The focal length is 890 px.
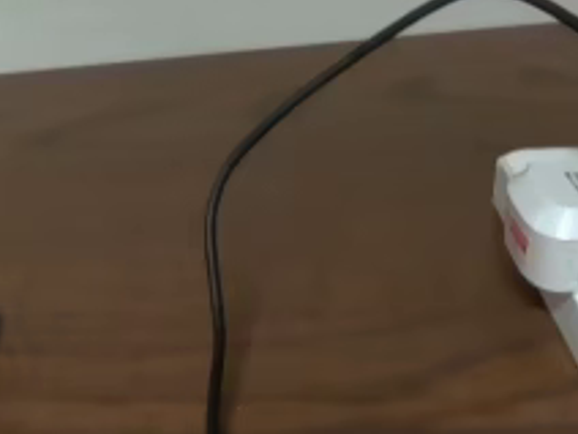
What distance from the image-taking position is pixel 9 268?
41.1 centimetres

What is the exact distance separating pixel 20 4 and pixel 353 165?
26.4cm

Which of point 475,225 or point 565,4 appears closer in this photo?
point 475,225

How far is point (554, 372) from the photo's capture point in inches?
13.56

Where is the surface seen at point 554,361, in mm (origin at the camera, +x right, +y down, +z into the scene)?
(97, 53, 350)

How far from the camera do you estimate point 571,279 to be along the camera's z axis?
34.4cm

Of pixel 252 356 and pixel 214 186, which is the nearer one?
pixel 252 356

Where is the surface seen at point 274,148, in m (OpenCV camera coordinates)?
(-0.010, -0.038, 0.495)

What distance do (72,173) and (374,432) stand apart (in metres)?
0.242

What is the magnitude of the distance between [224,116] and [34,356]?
8.59 inches

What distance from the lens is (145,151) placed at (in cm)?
50.0

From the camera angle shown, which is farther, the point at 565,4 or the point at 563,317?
the point at 565,4

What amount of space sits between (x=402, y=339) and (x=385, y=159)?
14.2 cm

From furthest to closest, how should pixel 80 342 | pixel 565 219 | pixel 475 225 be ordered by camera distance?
pixel 475 225 > pixel 80 342 > pixel 565 219

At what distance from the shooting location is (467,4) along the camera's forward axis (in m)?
0.603

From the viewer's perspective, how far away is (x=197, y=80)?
1.881 ft

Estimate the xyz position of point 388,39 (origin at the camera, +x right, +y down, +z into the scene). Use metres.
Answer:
(0.063, -0.117, 0.596)

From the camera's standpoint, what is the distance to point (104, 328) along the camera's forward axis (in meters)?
0.372

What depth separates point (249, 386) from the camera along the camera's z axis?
34.2 centimetres

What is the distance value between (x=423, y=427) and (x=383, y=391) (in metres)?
0.021

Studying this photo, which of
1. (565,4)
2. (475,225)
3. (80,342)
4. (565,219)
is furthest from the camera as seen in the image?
(565,4)

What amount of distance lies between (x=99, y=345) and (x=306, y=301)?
9.0cm

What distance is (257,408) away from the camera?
33.3cm
